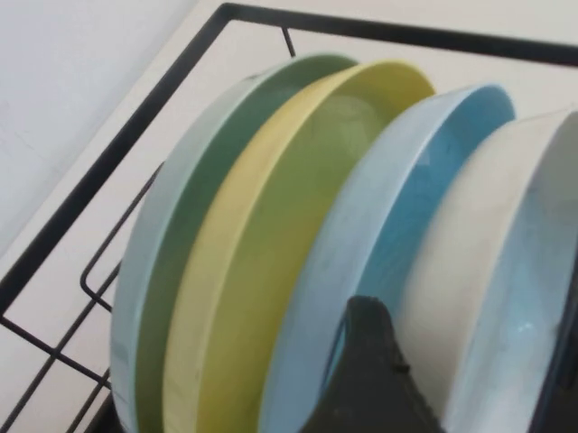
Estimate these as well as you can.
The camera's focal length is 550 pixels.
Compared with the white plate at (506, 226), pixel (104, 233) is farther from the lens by 34.1cm.
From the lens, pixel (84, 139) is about 52.4cm away.
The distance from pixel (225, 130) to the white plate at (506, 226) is 8.4cm.
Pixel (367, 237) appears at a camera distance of 12.4cm.
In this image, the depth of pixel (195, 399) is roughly 13.6cm.
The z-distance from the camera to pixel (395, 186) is 12.8cm.
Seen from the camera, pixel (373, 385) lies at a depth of 7.9cm.
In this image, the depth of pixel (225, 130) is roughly 16.2cm.
